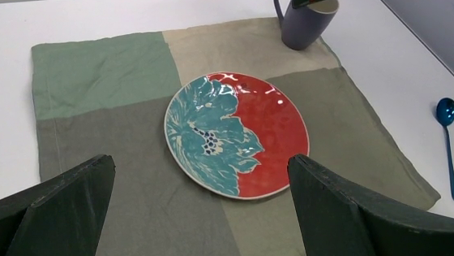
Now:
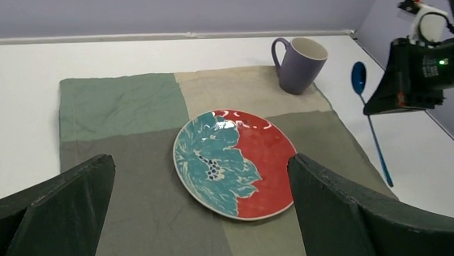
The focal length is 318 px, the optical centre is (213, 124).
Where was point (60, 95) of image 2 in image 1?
[32, 64]
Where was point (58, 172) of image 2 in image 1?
[36, 155]
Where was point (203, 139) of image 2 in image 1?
[198, 108]
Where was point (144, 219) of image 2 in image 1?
[136, 204]
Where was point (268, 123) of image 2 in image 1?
[271, 87]
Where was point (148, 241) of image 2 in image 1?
[141, 229]
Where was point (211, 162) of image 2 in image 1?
[207, 135]
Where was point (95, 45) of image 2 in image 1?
[69, 2]
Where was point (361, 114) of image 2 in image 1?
[372, 69]
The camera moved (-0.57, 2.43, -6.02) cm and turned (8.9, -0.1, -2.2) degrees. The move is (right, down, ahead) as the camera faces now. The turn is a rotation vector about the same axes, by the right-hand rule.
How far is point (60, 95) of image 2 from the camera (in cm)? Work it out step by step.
Match in image 1: (32, 64)
Lens distortion: small
Corrected for the turn = (32, 64) rotated by (-8.9, 0.1, 2.2) degrees = (38, 107)
Shift in x = 38 - 60 = -22 px
Pixels from centre = 38 - 213 = -175 px
Depth = (focal length * move right - pixels from centre * move ahead) / shift = (318 * (-0.57) - (-175) * (-6.02)) / (-22) = (-181.26 - 1053.5) / (-22) = -1234.76 / (-22) = 56.1 cm
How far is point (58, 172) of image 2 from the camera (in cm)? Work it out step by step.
Match in image 1: (36, 155)
Lens distortion: small
Corrected for the turn = (36, 155) rotated by (-8.9, 0.1, 2.2) degrees = (30, 199)
Shift in x = 30 - 58 = -28 px
Pixels from centre = 30 - 213 = -183 px
Depth = (focal length * move right - pixels from centre * move ahead) / shift = (318 * (-0.57) - (-183) * (-6.02)) / (-28) = (-181.26 - 1101.66) / (-28) = -1282.92 / (-28) = 45.8 cm
